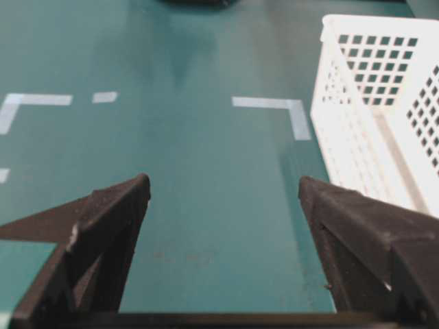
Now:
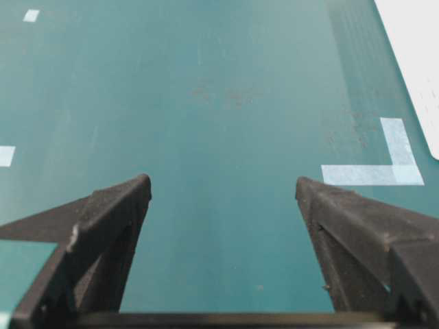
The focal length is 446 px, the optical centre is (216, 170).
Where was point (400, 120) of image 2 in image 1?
hidden
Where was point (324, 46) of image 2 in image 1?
[275, 197]
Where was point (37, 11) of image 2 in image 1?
[8, 173]
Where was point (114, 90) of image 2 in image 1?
hidden
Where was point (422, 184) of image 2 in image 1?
out of view
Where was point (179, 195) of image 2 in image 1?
out of view
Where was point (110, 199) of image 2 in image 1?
on the gripper
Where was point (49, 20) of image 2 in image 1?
[19, 182]
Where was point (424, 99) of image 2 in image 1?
hidden
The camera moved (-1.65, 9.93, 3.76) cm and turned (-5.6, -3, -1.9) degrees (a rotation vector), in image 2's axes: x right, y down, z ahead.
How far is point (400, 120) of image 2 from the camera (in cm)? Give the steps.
Match in image 1: hidden, so can't triangulate
Depth ≈ 35.9 cm
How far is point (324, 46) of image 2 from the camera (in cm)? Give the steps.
Match in image 1: (275, 197)
Lens distortion: small
With the camera's turn undone = (275, 197) rotated by (5.6, 3, 1.9) degrees = (299, 156)
Shift in y = 156 - 46 = 110 px
Pixels from centre = 156 - 170 = -14 px
Depth = (focal length * move down - pixels from centre * move ahead) / shift = (446 * 9.93 - (-14) * 3.76) / 110 = (4428.78 - (-52.64)) / 110 = 4481.42 / 110 = 40.7 cm
